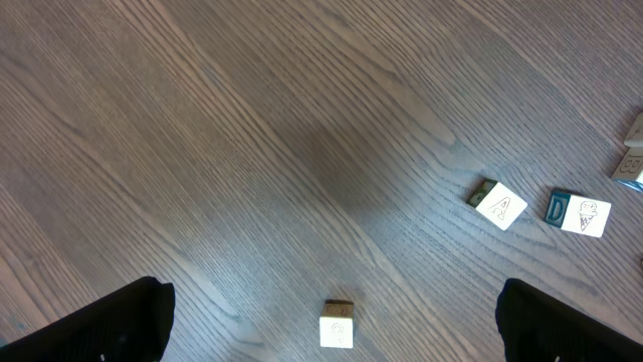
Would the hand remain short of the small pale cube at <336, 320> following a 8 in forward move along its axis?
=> nope
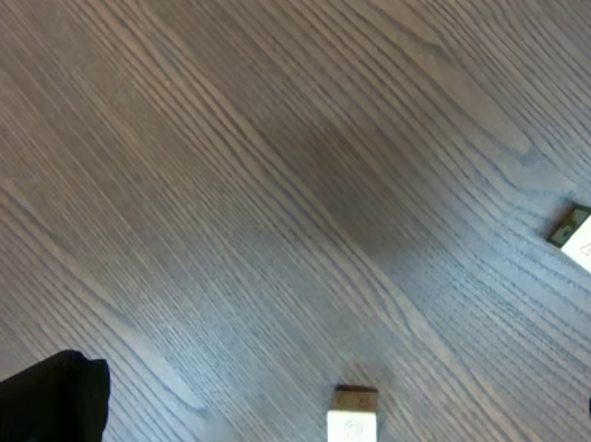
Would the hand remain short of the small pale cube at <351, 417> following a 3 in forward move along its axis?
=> yep
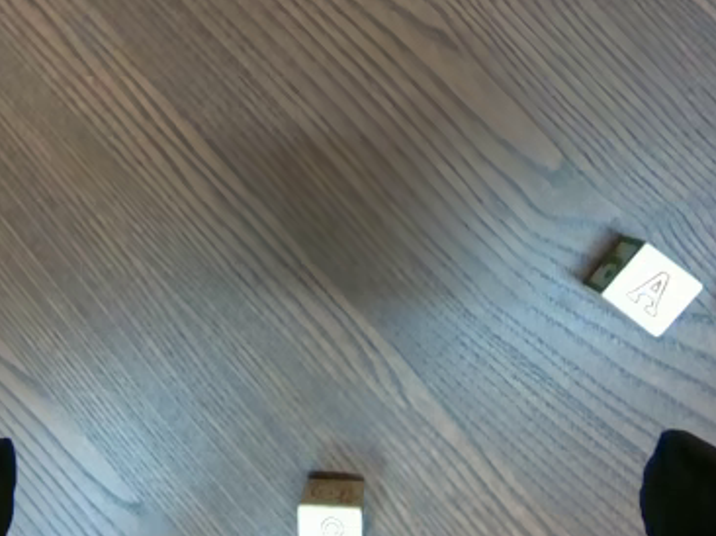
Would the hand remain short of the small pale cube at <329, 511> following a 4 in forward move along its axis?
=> yep
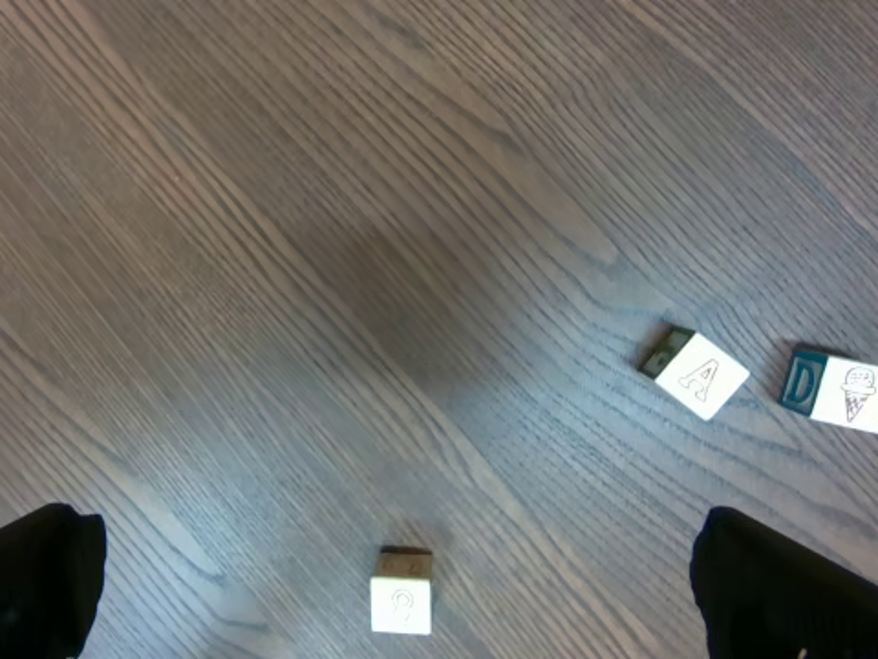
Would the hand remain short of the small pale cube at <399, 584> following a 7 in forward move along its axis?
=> nope
